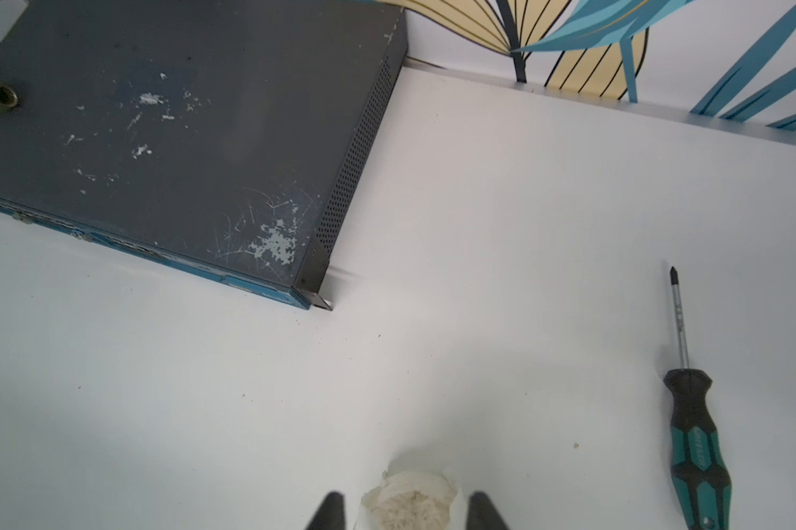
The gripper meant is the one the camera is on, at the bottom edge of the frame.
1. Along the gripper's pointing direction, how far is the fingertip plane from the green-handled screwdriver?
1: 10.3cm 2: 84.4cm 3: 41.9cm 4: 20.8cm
1: 10.3cm
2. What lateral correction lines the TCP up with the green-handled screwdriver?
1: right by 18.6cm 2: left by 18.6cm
1: right by 18.6cm
